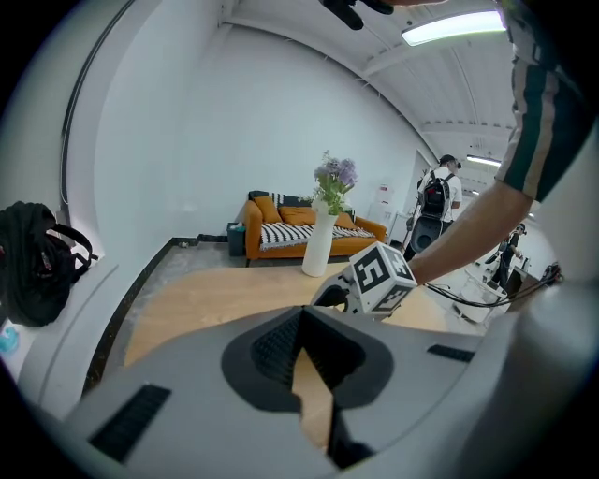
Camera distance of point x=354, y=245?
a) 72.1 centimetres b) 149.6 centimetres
b
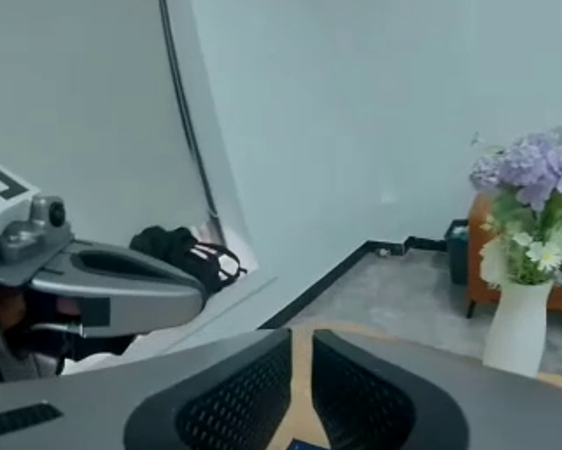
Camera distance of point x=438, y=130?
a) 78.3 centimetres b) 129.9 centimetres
b
